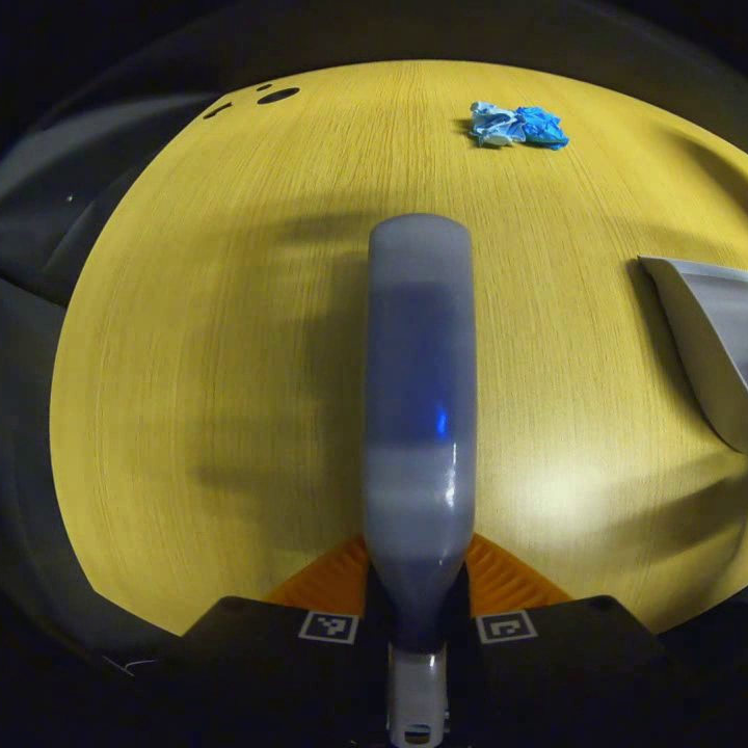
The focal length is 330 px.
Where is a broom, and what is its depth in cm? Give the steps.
Location: (419, 394)
Endpoints: (363, 481), (475, 481)
Apparent span = 475 - 363 = 112 px
True span ~ 3.4 cm
Distance = focal length * true span / apparent span = 330 * 3.4 / 112 = 10.0 cm
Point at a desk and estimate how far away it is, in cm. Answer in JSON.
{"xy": [220, 344], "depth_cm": 15.3}
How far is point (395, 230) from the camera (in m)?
0.106
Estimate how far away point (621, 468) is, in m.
0.142
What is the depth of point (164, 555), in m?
0.130
